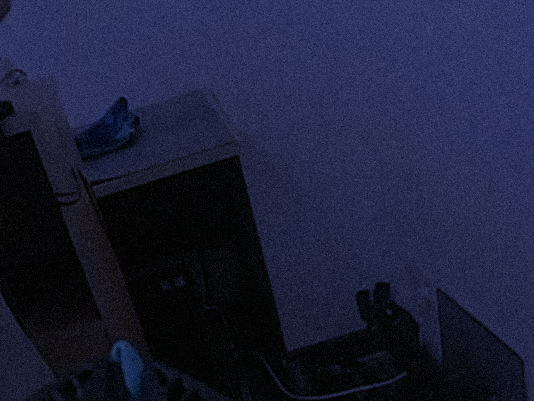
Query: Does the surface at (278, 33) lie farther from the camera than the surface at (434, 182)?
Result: Yes
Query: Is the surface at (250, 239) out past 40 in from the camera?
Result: Yes
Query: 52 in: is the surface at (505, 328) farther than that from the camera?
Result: No
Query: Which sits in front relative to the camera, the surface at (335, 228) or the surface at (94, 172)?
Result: The surface at (94, 172)
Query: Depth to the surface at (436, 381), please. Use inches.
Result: About 45.0 in
